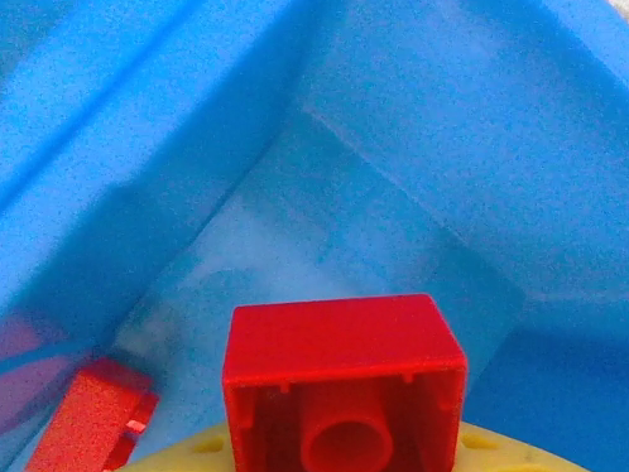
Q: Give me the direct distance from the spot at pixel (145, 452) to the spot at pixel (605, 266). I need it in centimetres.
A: It's about 16.6 cm.
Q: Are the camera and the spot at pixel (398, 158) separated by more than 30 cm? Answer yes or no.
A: No.
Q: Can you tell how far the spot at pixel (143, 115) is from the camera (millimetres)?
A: About 77 mm.
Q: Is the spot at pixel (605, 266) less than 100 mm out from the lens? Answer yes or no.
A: No.
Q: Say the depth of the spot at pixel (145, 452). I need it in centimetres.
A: About 17.1 cm.
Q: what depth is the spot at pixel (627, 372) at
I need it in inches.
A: Looks like 5.4 in.
